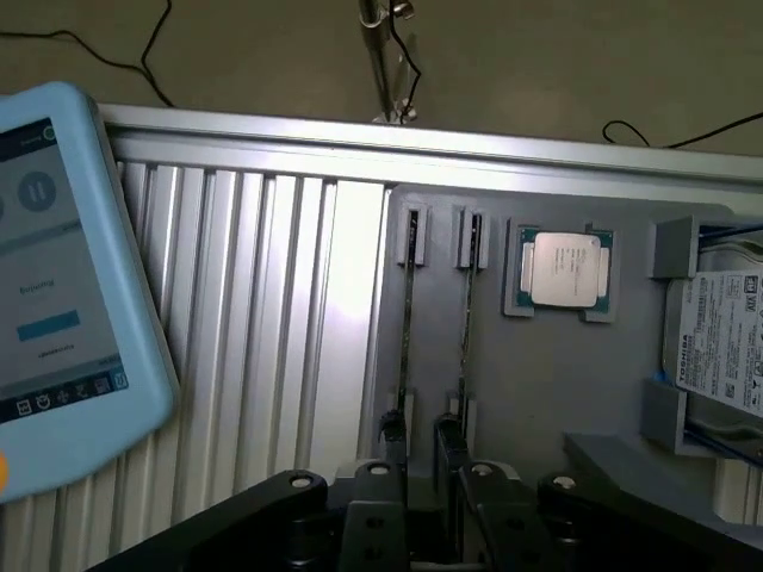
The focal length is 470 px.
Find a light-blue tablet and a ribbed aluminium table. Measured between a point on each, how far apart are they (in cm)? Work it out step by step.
Light-blue tablet: pixel (60, 287), depth ~ 27.2 cm
Ribbed aluminium table: pixel (275, 310), depth ~ 30.3 cm
Difference in the image plane ~ 12.1 cm
Depth difference = 30.3 - 27.2 = 3.1 cm
Total distance = sqrt(difference in the image plane**2 + depth difference**2) = sqrt(12.1**2 + 3.1**2) = 12.5 cm
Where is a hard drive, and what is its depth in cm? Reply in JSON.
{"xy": [721, 346], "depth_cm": 21.7}
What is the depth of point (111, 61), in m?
1.194
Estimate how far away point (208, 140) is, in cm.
30.9
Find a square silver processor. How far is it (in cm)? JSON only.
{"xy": [563, 272], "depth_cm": 26.7}
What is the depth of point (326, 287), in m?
0.301
